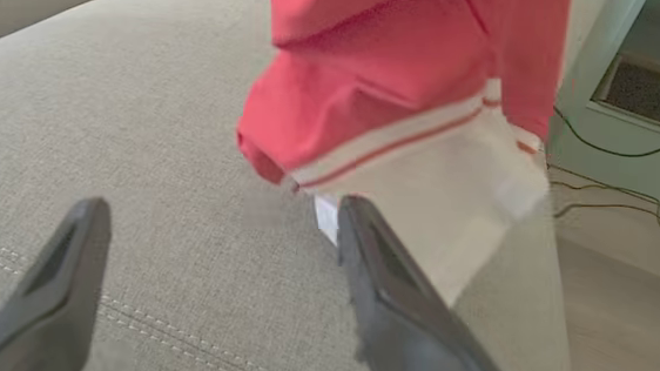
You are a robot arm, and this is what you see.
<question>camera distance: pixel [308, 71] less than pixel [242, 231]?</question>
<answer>yep</answer>
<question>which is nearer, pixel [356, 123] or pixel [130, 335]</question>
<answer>Of pixel [356, 123] and pixel [130, 335], nearest the camera position is pixel [356, 123].</answer>
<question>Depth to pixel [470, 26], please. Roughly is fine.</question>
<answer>The range from the camera to pixel [470, 26] is 0.22 m.</answer>
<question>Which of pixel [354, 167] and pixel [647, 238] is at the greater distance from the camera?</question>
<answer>Comparing pixel [354, 167] with pixel [647, 238], the object at greater depth is pixel [647, 238].</answer>
